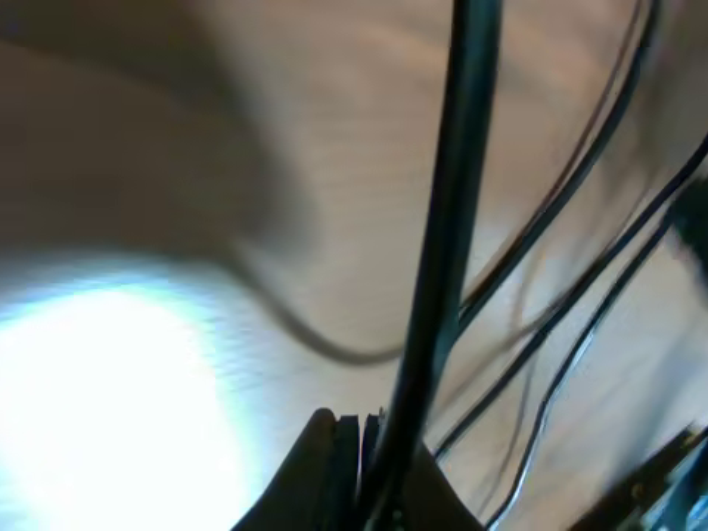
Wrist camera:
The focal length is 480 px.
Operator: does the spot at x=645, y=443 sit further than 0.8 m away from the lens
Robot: no
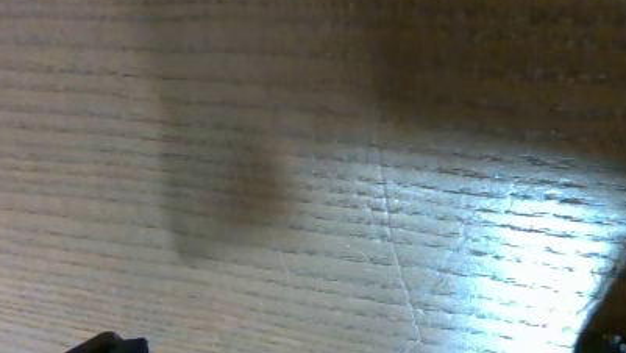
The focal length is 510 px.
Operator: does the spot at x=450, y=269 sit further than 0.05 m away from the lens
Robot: yes
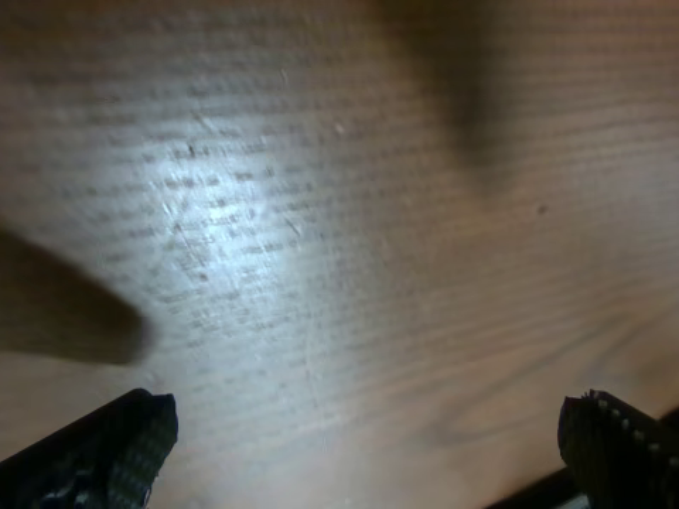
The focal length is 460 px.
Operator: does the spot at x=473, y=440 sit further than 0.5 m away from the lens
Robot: no
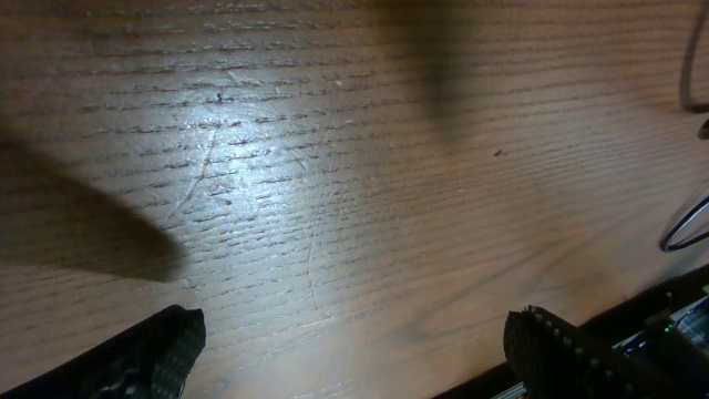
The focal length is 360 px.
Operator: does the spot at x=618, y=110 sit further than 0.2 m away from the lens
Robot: no
